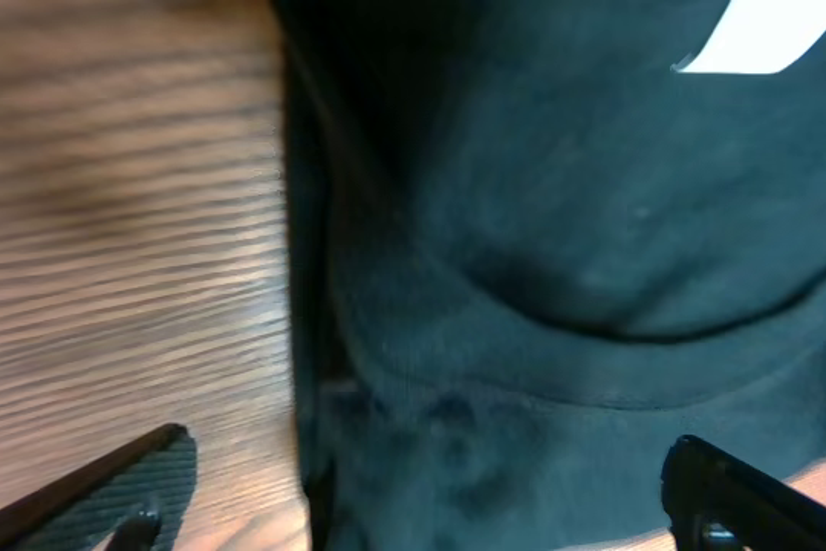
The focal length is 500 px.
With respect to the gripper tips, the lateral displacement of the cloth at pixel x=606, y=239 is 5.3 centimetres to the right.
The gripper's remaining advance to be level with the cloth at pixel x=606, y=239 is 6.9 centimetres.
